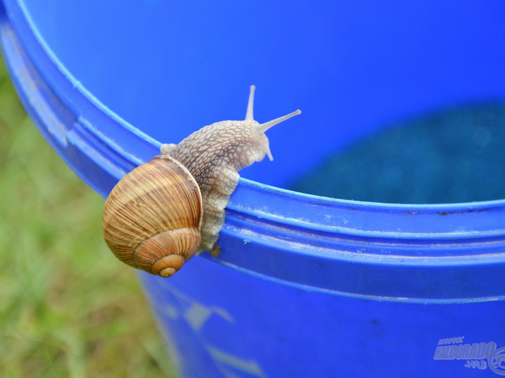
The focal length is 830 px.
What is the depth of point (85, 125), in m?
0.28
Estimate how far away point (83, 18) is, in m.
0.35
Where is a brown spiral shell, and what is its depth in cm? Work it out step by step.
Location: (154, 217)
Endpoints: (144, 270), (166, 155)
Size in the image = sqrt((166 - 144)**2 + (270 - 155)**2) = 117 px
True size ~ 3.8 cm
Depth = focal length * true size / size in the image = 830 * 3.8 / 117 = 27.0 cm
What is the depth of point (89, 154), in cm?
27.9
